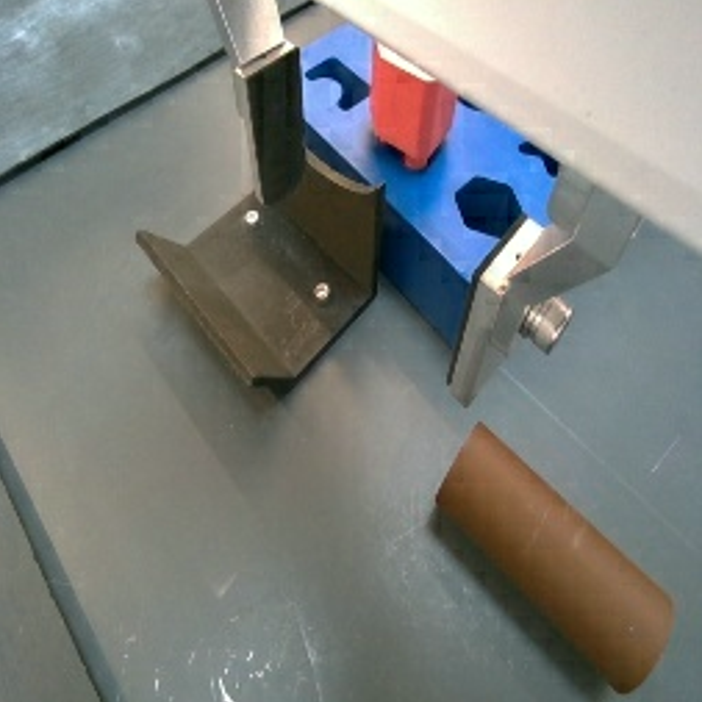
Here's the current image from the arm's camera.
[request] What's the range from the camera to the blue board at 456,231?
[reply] Roughly 26.2 centimeters
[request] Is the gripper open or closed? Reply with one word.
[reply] Open
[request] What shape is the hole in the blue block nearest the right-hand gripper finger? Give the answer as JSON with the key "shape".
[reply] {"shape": "hexagon"}
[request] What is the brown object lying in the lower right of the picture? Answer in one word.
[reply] Cylinder
